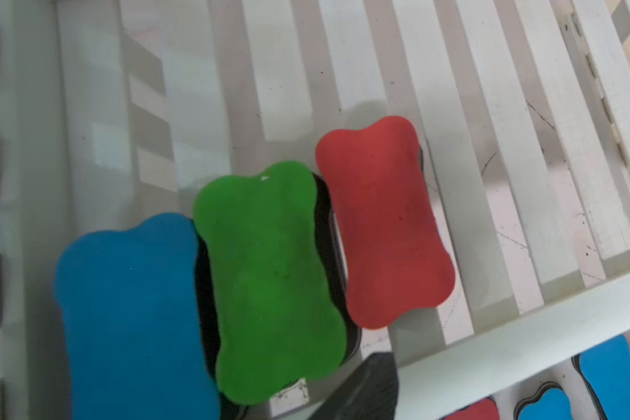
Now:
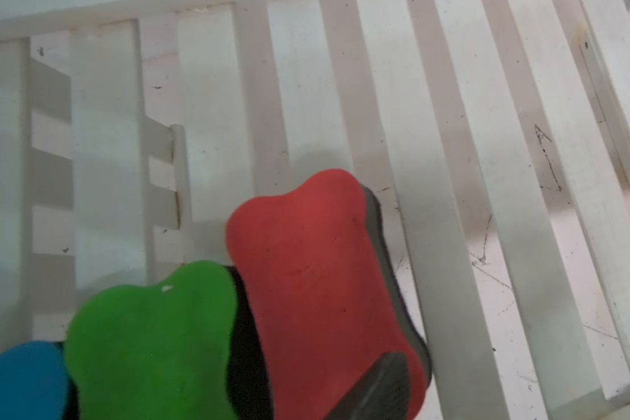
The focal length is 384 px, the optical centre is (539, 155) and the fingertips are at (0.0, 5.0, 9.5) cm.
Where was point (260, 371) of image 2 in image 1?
[338, 251]
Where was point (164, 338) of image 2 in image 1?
[266, 212]
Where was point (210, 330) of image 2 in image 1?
[298, 207]
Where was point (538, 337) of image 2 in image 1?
[534, 234]
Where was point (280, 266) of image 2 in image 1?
[355, 180]
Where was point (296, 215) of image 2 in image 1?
[367, 146]
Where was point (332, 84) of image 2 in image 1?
[370, 41]
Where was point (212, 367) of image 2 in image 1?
[303, 232]
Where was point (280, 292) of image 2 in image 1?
[354, 199]
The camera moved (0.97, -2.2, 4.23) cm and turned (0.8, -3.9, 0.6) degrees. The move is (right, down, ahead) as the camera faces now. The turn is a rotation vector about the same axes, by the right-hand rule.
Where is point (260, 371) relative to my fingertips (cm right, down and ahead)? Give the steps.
In image 1: (338, 251)
Lens distortion: small
With the camera's turn undone = (338, 251) rotated by (-0.8, 3.9, -0.6) degrees = (371, 255)
Shift in y = 255 − 371 = -116 px
Pixels from centre = 255 − 155 = 100 px
Depth = (focal length × move down − pixels from centre × move ahead) / shift = (384 × (-2.2) − 100 × 4.23) / (-116) = (-844.8 − 423) / (-116) = -1267.8 / (-116) = 10.9 cm
Right of the camera ≈ -7.9 cm
Down from the camera ≈ 5.7 cm
From the fingertips = (right, down, depth) − fingertips = (-7.9, 5.7, 10.9) − (0.0, 5.0, 9.5) = (-7.9, 0.7, 1.4) cm
Between the fingers? no
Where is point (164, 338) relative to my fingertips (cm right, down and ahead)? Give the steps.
In image 1: (266, 212)
Lens distortion: small
With the camera's turn undone = (266, 212) rotated by (-0.8, 3.9, -0.6) degrees = (304, 217)
Shift in x = 304 − 164 = 140 px
Pixels from centre = 304 − 539 = -235 px
Depth = (focal length × move right − pixels from centre × move ahead) / shift = (384 × 0.97 − (-235) × 4.23) / 140 = (372.48 − (-994.05)) / 140 = 1366.53 / 140 = 9.8 cm
Right of the camera ≈ -9.6 cm
Down from the camera ≈ 4.4 cm
From the fingertips = (right, down, depth) − fingertips = (-9.6, 4.4, 9.8) − (0.0, 5.0, 9.5) = (-9.6, -0.6, 0.3) cm
Between the fingers? no
